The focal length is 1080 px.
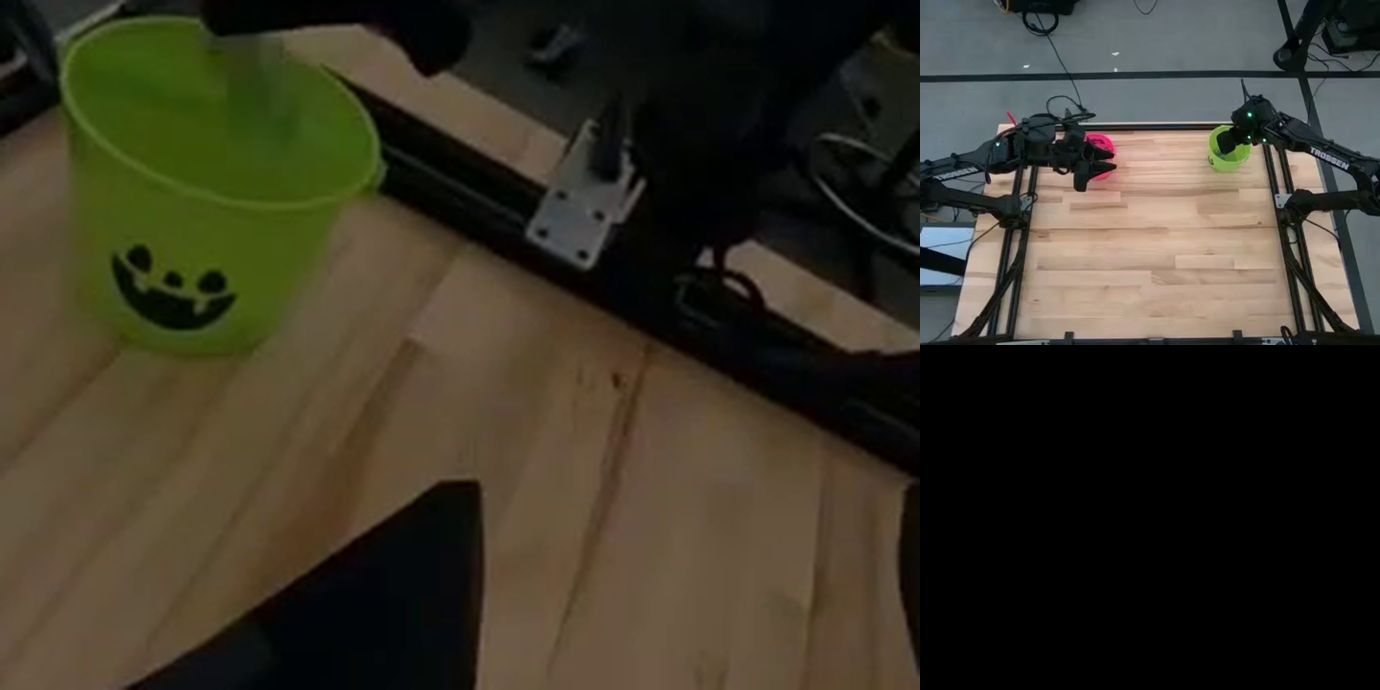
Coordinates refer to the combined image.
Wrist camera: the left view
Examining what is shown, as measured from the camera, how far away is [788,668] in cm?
57.1

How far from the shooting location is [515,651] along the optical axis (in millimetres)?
519

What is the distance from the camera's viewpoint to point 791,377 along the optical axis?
73.2 cm

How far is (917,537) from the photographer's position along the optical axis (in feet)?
0.324

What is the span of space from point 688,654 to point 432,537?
0.499 meters

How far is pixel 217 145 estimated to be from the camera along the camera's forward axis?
59.7 centimetres

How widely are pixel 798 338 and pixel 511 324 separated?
0.226 m

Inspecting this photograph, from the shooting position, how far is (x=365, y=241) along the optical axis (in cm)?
69.6

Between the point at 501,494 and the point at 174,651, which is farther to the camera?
the point at 501,494

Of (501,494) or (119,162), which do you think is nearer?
(119,162)

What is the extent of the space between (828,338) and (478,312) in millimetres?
290

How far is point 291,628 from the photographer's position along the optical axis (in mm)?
74

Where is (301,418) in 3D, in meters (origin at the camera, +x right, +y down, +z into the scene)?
(-0.080, 0.038, 0.577)

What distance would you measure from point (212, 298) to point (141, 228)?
49mm

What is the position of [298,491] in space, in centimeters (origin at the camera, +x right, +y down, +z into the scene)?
(-7.7, 7.2, 54.3)

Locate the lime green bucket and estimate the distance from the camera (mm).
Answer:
[195, 195], 489 mm

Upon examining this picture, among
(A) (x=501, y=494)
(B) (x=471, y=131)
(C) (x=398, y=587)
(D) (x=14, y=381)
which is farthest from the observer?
(B) (x=471, y=131)

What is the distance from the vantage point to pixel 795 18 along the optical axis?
62.2 cm
